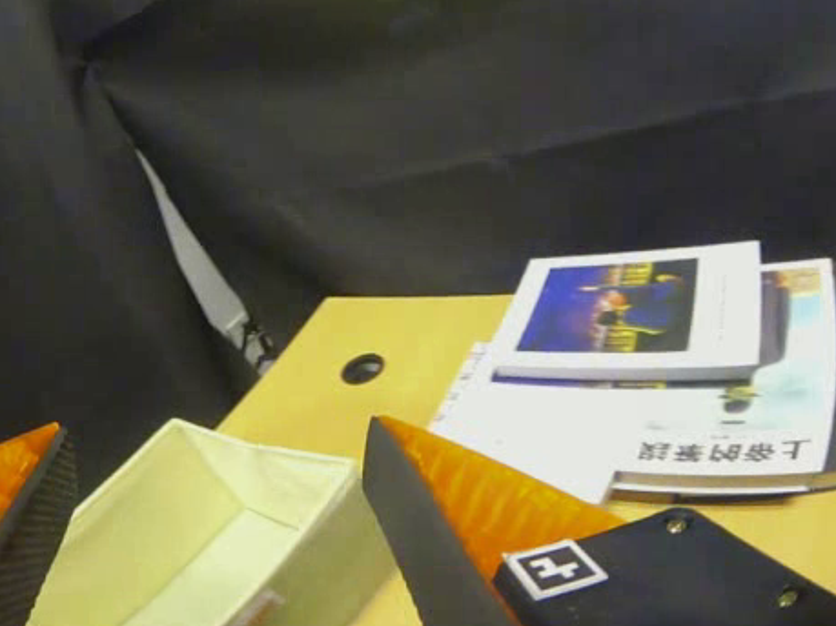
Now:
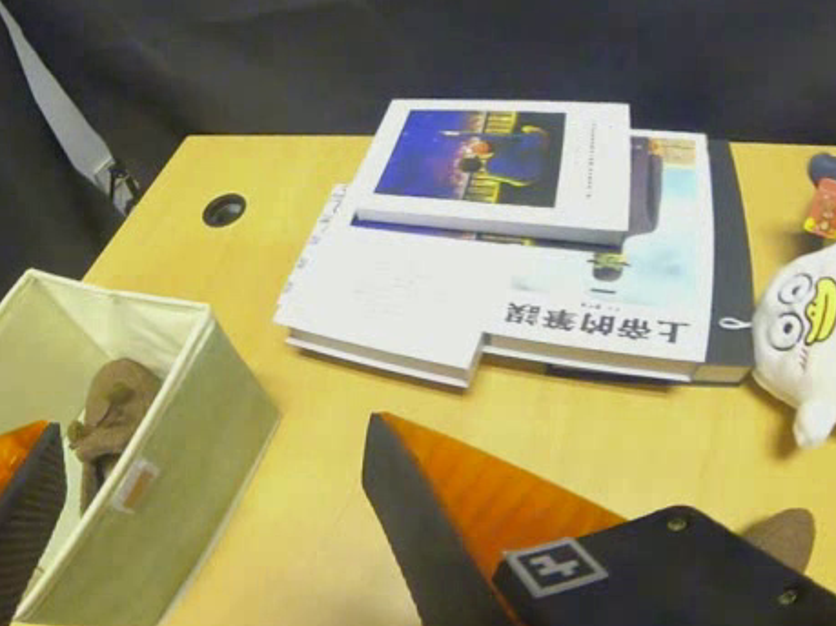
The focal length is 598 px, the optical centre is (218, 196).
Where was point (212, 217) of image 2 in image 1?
[350, 375]
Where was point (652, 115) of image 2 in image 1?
[780, 248]
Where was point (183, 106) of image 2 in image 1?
[323, 270]
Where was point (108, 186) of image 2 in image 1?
[241, 341]
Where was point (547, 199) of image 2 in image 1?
[680, 343]
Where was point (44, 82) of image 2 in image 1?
[186, 243]
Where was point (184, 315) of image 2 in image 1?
[324, 469]
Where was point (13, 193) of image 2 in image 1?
[152, 347]
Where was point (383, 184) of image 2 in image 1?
[523, 342]
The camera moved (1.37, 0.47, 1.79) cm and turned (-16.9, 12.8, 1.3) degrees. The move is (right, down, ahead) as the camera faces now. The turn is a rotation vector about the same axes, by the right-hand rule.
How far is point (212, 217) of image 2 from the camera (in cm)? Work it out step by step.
In image 1: (350, 375)
Lens distortion: too large to triangulate
Estimated depth: about 73.6 cm
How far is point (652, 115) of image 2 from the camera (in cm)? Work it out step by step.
In image 1: (780, 248)
Lens distortion: too large to triangulate
Estimated depth: about 54.3 cm
